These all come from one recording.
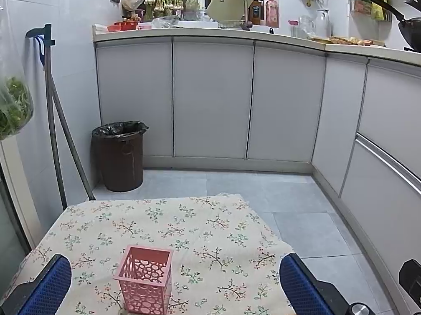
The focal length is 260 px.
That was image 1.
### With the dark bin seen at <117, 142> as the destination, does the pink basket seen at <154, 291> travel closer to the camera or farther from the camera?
farther

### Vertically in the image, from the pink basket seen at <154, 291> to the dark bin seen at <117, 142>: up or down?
up

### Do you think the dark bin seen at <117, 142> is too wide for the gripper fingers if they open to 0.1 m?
yep

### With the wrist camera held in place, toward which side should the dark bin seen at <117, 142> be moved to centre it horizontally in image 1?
right

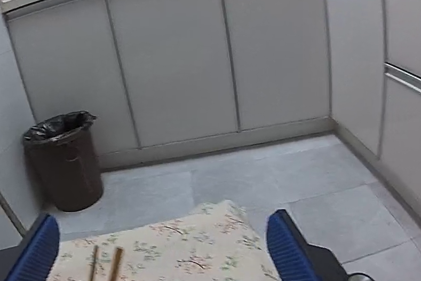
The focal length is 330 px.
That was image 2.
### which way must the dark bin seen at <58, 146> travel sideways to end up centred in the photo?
right

